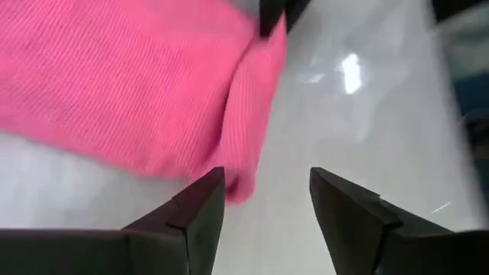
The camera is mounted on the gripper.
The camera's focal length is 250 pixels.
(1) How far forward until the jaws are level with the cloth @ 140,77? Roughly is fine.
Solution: 5 centimetres
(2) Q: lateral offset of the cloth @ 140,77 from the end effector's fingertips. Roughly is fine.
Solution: 7 centimetres left
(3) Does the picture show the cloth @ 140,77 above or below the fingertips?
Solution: above
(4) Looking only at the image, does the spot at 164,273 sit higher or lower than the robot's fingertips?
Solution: lower
